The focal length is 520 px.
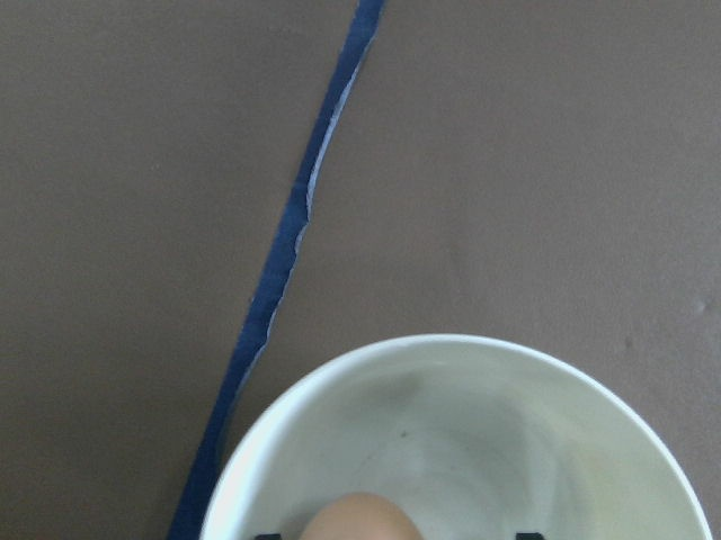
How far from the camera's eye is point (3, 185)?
19.0cm

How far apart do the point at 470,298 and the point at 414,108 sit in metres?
0.072

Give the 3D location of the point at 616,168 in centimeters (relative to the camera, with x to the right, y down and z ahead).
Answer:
(9.2, -3.8, 18.8)

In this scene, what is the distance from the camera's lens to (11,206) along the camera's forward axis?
189 millimetres

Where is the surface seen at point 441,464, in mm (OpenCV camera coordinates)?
(27, 64, 176)

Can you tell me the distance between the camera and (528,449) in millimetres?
174

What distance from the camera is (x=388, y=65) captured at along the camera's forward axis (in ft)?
0.639

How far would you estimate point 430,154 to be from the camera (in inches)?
7.47

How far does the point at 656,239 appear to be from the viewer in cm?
18.4

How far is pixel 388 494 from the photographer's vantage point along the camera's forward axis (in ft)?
0.572

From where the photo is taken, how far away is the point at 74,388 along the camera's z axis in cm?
17.9

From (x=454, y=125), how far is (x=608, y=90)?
2.30 inches

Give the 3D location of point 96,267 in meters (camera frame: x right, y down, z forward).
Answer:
(-0.094, -0.002, 0.185)

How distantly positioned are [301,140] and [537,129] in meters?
0.086

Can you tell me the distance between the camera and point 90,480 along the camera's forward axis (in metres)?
0.174

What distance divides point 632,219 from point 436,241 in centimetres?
7.0

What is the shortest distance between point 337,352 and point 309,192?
5.8 centimetres

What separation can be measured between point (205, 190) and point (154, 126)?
32mm
